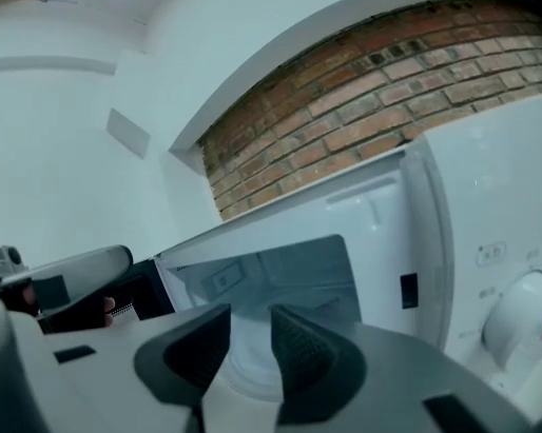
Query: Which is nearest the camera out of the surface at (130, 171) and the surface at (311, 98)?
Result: The surface at (311, 98).
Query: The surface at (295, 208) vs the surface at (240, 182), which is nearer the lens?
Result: The surface at (295, 208).
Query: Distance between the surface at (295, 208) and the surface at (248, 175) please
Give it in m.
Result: 0.487 m.
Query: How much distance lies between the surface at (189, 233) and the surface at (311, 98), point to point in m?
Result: 0.596 m.
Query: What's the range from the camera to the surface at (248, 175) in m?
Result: 0.559 m.
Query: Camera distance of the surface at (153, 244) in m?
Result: 0.514 m.
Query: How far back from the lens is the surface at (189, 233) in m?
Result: 0.530 m.
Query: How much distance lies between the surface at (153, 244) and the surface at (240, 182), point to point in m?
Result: 0.424 m.
